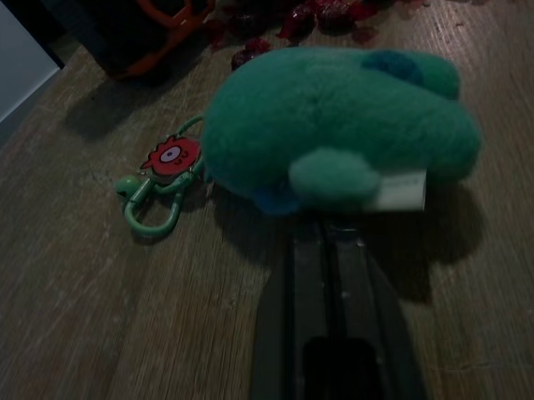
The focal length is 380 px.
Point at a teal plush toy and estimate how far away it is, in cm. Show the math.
Position in the image: (307, 124)
Edge pixels: (203, 134), (474, 123)
Apparent span = √((474 − 203)² + (134 − 123)²) = 271 px
Physical span ≈ 8.2 cm
Distance from the camera = focal length × physical span / apparent span = 380 × 8.2 / 271 = 11.5 cm
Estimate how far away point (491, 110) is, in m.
0.14
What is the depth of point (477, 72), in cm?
15.7
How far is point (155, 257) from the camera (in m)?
0.14
